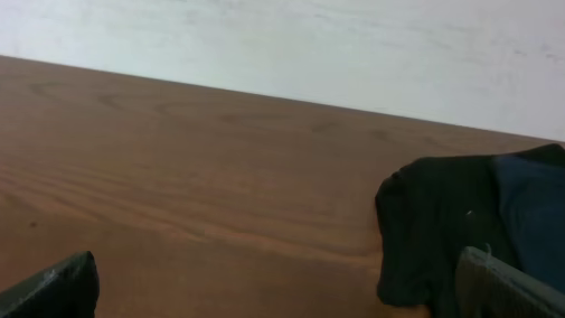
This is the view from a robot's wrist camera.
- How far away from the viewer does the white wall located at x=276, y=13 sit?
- 54.4cm
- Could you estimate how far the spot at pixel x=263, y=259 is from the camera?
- 31.9cm
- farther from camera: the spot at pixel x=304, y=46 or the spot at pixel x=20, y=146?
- The spot at pixel x=304, y=46
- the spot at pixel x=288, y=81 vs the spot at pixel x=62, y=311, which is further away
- The spot at pixel x=288, y=81
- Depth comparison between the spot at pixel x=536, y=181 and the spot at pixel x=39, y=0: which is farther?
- The spot at pixel x=39, y=0
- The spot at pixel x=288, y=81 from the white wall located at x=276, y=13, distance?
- 10.8cm
